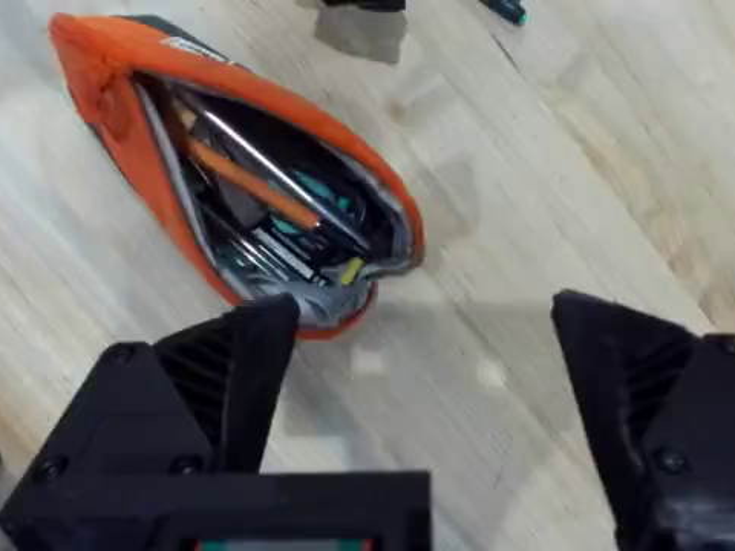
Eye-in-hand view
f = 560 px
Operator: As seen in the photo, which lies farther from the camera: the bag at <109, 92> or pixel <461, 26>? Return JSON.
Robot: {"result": "pixel <461, 26>"}
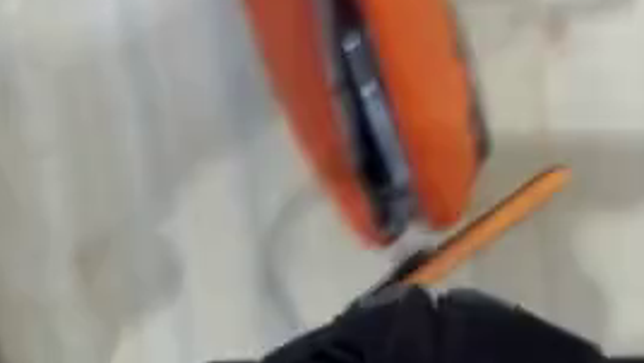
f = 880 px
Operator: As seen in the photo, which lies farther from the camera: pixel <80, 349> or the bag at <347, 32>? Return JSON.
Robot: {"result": "pixel <80, 349>"}
